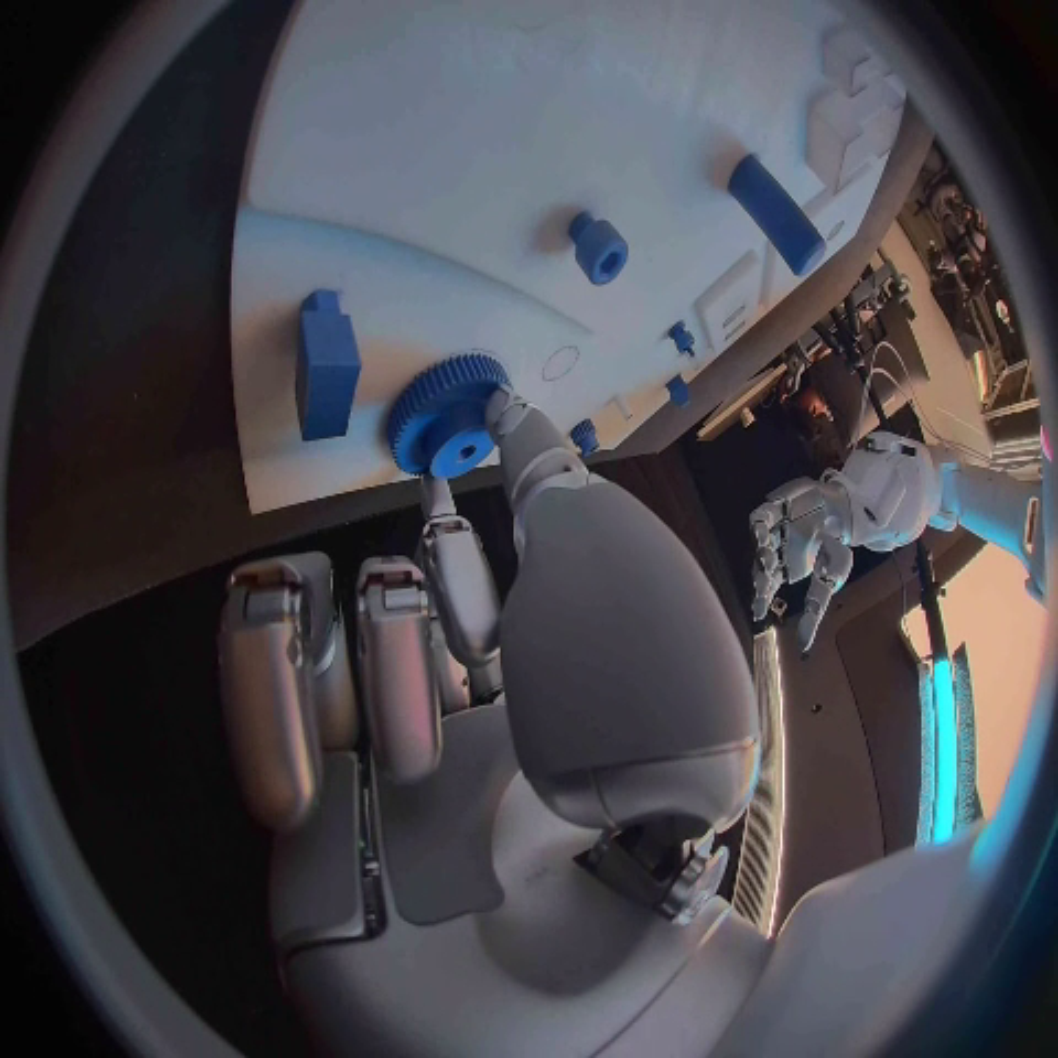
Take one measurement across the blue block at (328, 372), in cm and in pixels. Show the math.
Physical span ≈ 3.1 cm
Edges: (328, 292), (328, 437)
Apparent span = 437 - 292 = 145 px
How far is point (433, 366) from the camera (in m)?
0.106
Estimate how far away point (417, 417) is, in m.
0.109
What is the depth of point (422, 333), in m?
0.090
